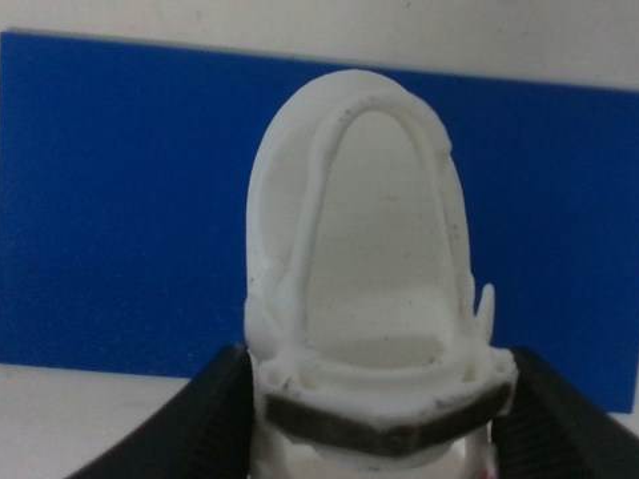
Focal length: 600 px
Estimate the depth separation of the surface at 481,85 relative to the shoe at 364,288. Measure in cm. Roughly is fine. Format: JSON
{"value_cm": 6}
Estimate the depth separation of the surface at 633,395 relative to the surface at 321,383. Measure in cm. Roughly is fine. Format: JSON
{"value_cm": 8}
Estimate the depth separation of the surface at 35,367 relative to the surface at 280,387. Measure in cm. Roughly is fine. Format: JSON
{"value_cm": 7}
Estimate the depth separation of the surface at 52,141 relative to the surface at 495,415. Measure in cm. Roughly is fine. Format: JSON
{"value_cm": 7}
